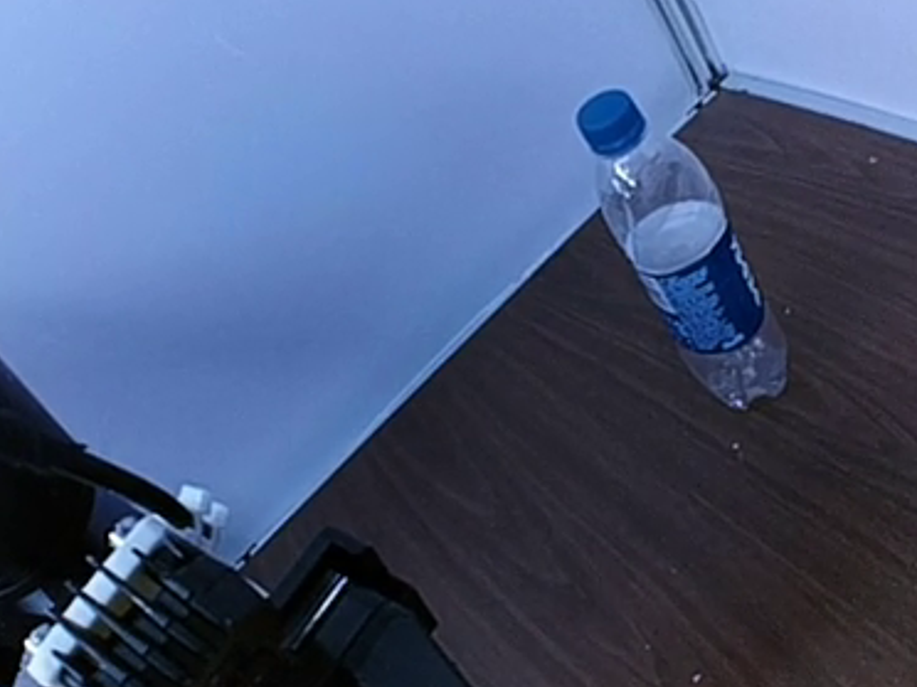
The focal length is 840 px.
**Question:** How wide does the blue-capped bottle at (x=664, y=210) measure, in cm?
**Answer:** About 6 cm across.

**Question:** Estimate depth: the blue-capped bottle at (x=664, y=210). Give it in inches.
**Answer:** Looks like 16 in.

